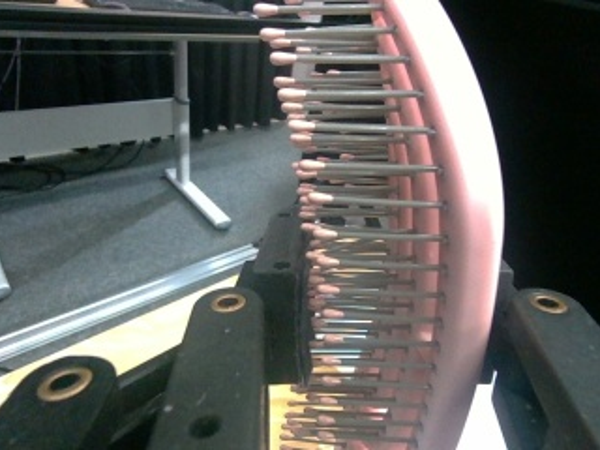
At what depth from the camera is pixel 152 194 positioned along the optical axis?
1.781 m

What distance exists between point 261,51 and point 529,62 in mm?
1613

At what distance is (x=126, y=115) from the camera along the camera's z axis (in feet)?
5.149

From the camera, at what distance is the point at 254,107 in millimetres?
2466

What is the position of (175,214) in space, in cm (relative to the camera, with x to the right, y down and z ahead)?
(-49.8, -4.1, 167.5)

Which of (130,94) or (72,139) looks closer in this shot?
(72,139)

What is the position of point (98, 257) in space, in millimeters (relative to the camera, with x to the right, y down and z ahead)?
(-678, 111, 1418)

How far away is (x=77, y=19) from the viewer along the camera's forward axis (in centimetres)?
84.7

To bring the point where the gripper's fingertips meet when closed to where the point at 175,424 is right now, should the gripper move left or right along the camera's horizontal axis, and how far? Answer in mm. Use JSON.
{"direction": "left", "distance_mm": 32}

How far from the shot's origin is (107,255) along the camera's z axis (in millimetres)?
1429

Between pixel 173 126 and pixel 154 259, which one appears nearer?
pixel 154 259

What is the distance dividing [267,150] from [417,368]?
89.51 inches

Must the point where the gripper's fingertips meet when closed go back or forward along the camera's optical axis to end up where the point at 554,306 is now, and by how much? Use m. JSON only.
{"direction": "back", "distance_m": 0.041}

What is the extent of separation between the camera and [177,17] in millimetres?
965

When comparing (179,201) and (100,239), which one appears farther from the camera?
(179,201)

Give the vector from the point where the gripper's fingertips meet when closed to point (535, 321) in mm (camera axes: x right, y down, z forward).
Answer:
(23, 9, -46)

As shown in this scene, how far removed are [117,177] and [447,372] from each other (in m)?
1.976

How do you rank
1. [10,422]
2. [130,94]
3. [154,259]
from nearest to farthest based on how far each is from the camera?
1. [10,422]
2. [154,259]
3. [130,94]

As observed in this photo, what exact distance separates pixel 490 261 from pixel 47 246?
1.628 m

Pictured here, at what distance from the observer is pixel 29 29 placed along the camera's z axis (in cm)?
80.9

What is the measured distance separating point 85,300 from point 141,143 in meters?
1.098

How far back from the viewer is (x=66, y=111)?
143.8cm

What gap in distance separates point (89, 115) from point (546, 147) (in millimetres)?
1468

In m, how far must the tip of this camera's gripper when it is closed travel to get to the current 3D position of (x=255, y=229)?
1.570

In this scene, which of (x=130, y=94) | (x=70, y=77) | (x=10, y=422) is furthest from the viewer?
(x=130, y=94)

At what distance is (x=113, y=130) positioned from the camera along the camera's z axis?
1575 millimetres

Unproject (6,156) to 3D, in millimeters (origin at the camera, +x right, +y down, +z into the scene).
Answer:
(-972, -227, 1411)
